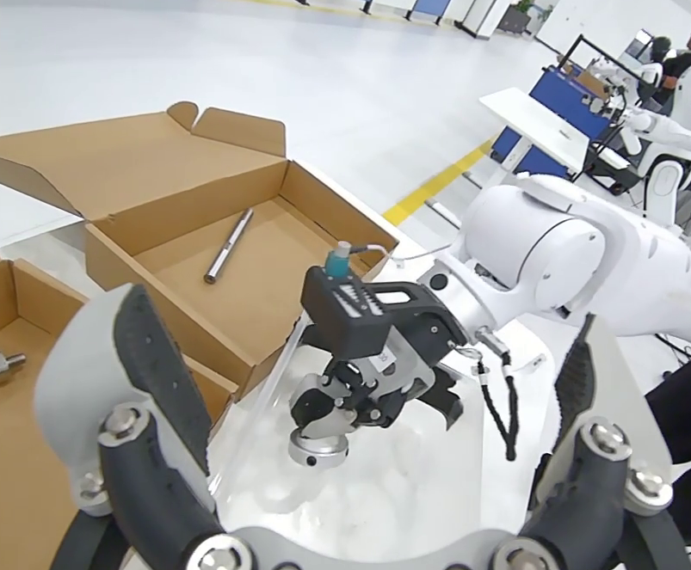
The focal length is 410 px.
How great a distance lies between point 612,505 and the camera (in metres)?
0.067

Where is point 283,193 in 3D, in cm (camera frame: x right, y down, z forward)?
(-9.7, -14.4, 65.8)

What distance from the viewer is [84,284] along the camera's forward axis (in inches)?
16.47

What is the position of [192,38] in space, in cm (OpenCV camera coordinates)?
(-95.8, -154.4, 261.3)

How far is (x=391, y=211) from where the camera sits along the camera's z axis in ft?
7.104

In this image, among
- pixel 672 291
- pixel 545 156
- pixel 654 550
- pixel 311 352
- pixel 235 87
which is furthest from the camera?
pixel 545 156

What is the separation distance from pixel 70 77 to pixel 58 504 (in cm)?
212.0

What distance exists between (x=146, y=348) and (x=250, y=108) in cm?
247.5

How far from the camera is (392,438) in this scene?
17.18 inches

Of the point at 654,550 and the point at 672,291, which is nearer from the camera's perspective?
the point at 654,550

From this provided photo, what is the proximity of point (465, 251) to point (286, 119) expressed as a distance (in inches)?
89.26

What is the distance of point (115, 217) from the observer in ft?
1.380

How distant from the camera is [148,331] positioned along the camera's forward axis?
9.9cm

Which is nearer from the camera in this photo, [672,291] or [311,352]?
[672,291]

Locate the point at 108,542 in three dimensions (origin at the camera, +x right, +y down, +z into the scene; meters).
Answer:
(-0.046, 0.050, 0.078)

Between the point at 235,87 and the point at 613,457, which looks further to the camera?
the point at 235,87

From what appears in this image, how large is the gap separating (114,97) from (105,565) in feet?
7.265

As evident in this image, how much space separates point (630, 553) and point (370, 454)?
14.27 inches

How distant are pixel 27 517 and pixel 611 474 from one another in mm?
355

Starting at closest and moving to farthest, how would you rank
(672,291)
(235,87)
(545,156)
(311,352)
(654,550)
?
(654,550) → (672,291) → (311,352) → (235,87) → (545,156)

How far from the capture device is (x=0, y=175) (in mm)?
430

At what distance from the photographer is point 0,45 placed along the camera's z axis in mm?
1769

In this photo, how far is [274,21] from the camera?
11.534 ft
